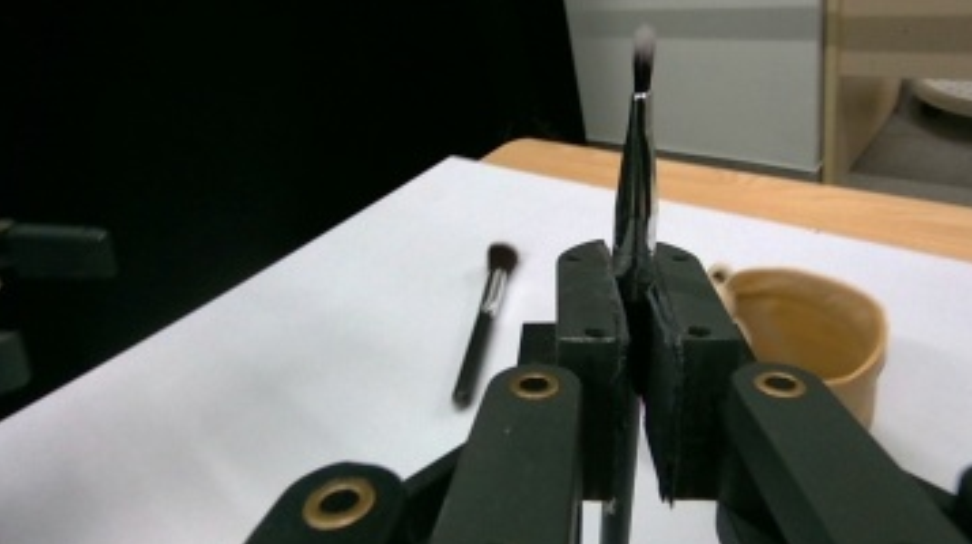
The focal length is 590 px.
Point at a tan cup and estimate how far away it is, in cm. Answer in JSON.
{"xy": [818, 325], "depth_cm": 26.4}
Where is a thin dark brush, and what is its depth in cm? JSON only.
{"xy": [638, 153], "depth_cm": 9.3}
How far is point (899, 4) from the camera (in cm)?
123.0
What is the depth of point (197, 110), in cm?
113.4
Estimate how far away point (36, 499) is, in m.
0.345
